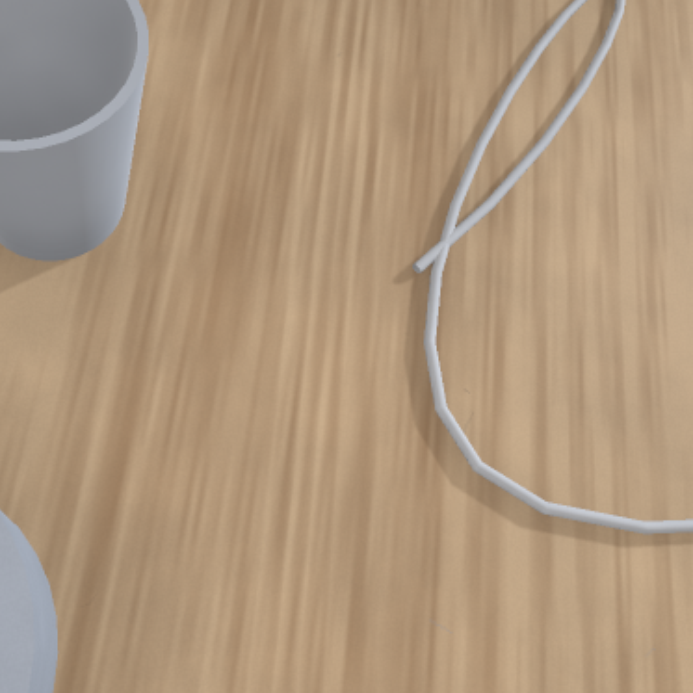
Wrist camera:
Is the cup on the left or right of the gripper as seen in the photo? Left
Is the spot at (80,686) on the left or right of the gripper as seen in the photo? Left
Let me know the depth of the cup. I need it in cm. Approximately 28.4cm
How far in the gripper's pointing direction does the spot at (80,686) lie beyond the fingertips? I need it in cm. Approximately 13.5cm
